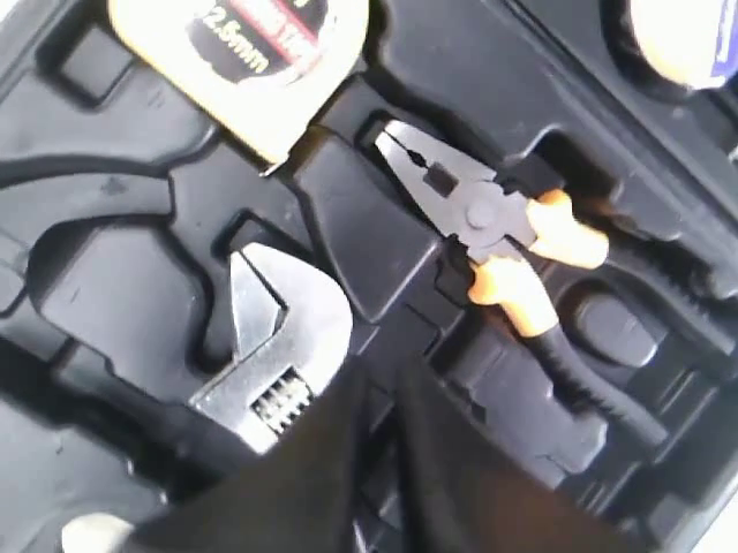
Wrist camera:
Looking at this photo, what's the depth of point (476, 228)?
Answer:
From the viewpoint of this photo, point (476, 228) is 17.6 centimeters away.
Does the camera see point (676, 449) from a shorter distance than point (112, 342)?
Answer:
no
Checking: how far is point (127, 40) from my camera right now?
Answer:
In camera coordinates, point (127, 40) has a depth of 14.2 centimeters.
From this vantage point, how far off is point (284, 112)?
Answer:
From the look of it, point (284, 112) is 15.0 centimeters from the camera.
